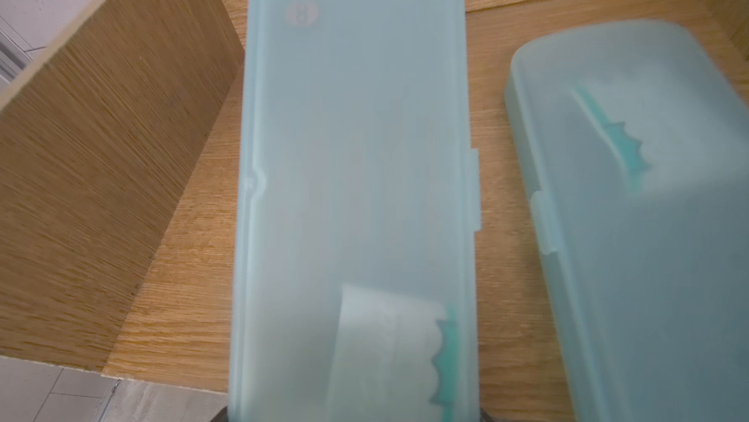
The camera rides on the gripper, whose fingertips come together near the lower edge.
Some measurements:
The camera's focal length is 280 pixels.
Operator: Is the gap between the fingertips and the light-blue pencil case near (352,209) smaller than 5cm? Yes or no?
Robot: No.
